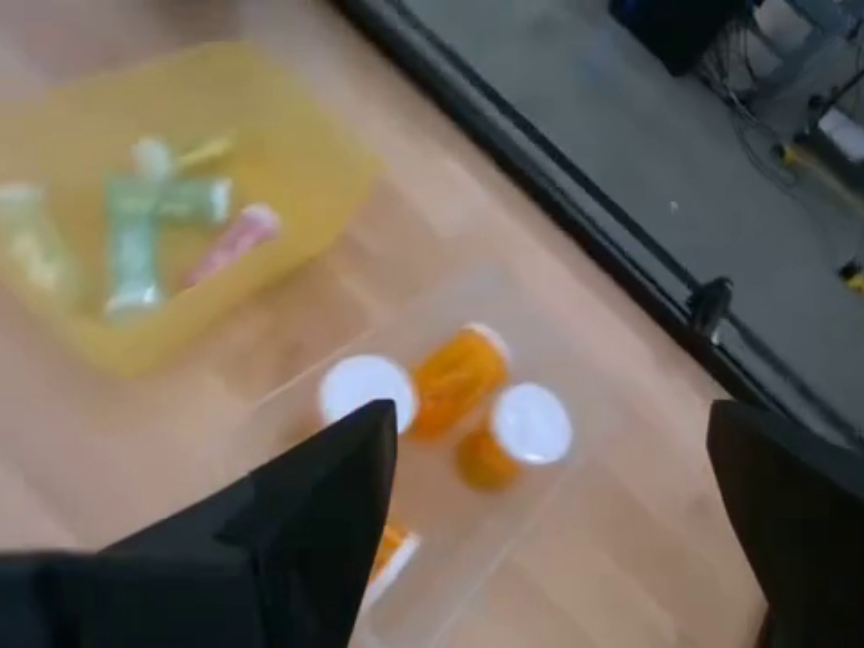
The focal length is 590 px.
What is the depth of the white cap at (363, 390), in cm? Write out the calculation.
True span: about 4.5 cm
Edge pixels: (319, 385), (414, 397)
Span in pixels = sqrt((414 - 319)^2 + (397 - 385)^2) = 96 px
Depth = focal length * true span / span in pixels = 590 * 4.5 / 96 = 27.7 cm
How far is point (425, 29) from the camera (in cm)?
52.0
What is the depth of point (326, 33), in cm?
47.4
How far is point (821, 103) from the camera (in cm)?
257.8
